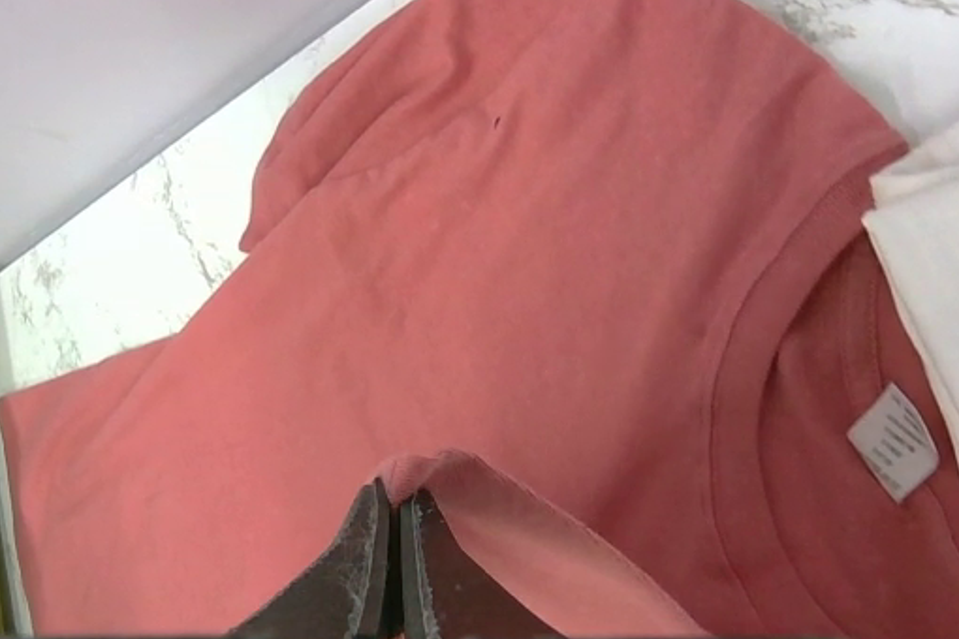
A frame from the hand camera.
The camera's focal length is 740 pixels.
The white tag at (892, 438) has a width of 2.2 cm.
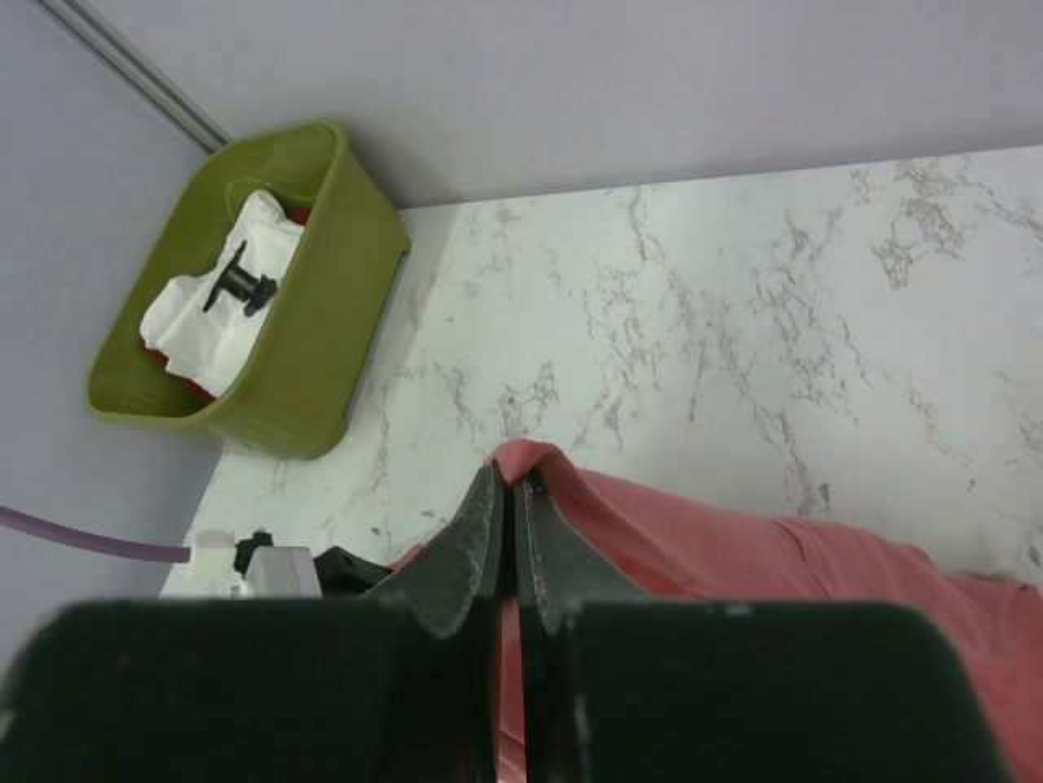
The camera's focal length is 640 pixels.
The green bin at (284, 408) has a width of 29.9 cm.
